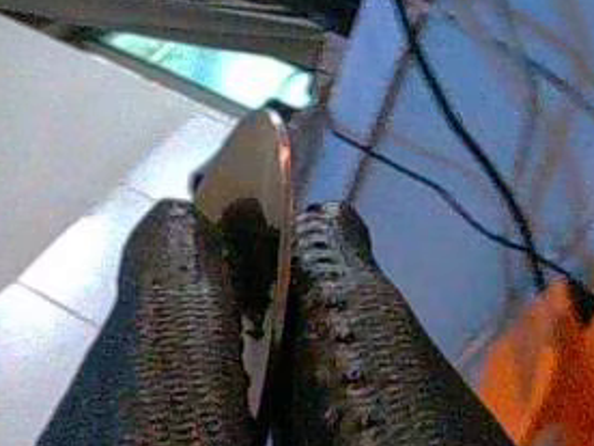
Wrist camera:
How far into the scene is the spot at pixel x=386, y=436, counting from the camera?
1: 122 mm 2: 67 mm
2
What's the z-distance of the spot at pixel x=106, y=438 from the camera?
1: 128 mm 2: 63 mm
2
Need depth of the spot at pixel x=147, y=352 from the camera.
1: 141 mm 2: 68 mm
2
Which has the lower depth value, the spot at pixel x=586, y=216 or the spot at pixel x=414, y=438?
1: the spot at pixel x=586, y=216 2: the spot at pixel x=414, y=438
2
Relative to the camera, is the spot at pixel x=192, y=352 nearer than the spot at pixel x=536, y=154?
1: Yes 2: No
1
